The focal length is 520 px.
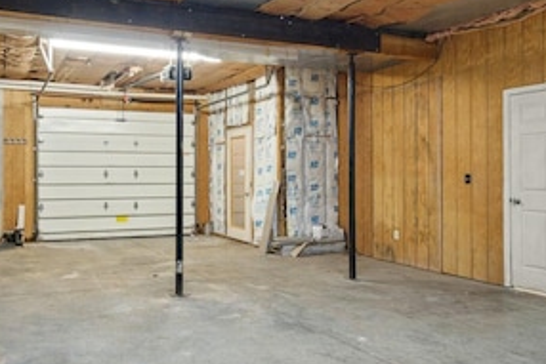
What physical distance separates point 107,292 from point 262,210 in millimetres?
3663

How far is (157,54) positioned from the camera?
5.32 metres

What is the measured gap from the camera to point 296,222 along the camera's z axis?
7.68 metres

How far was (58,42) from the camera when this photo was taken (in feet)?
17.1

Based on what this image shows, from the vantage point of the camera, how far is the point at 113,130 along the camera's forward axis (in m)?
8.95

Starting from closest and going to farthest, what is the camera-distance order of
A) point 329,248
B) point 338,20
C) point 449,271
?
1. point 338,20
2. point 449,271
3. point 329,248

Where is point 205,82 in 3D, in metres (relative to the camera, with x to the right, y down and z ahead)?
(-1.24, -1.74, 8.89)

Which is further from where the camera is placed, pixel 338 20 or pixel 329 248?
pixel 329 248

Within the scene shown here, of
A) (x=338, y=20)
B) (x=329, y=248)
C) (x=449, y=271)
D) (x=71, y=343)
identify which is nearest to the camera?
(x=71, y=343)

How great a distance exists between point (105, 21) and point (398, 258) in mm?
4732

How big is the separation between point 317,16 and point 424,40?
1.71 m

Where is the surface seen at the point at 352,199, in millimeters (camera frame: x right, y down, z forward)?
(793, 178, 5894)

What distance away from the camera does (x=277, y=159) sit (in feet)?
25.5

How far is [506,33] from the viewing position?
18.6ft

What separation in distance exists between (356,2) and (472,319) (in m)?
2.82

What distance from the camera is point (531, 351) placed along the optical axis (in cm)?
369

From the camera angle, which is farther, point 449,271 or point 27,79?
point 27,79

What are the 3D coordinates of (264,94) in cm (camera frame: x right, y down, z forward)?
(-21, -139, 820)

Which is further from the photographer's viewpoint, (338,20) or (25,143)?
(25,143)

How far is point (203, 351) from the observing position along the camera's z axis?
3.28 metres

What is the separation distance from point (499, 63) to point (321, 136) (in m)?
2.75

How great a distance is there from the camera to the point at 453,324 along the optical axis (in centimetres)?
424

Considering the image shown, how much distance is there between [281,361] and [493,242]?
3.45m
